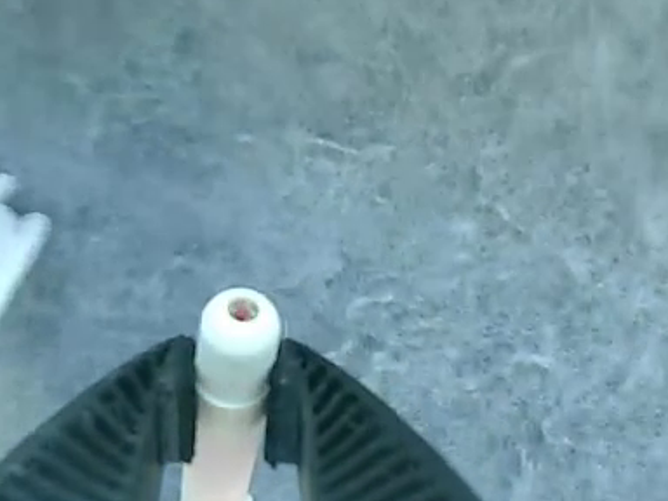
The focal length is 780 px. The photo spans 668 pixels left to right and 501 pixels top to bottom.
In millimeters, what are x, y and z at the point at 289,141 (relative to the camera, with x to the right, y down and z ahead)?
(-12, -30, 213)

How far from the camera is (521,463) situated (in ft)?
0.675

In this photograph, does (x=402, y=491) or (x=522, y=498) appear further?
(x=522, y=498)

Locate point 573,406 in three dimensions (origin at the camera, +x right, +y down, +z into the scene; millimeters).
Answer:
(59, 39, 203)

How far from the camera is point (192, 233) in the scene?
220mm

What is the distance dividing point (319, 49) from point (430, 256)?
2.48 inches

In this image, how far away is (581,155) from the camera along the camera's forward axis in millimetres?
199

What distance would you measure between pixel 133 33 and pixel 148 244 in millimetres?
61

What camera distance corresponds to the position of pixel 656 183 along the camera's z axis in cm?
19.6

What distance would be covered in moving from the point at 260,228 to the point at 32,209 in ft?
0.234

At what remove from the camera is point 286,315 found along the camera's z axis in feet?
0.707

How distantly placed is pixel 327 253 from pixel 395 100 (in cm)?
4.5

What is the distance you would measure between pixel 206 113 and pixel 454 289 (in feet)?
0.274

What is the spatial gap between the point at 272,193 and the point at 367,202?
0.027 meters

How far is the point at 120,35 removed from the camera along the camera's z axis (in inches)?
8.70

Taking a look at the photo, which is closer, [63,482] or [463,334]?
[63,482]

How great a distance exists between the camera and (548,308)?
202 millimetres

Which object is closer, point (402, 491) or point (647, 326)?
point (402, 491)

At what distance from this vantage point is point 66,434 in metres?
0.102

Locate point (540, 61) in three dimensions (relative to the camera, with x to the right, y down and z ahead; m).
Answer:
(0.052, -0.048, 0.200)

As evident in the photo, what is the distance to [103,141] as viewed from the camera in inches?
8.80
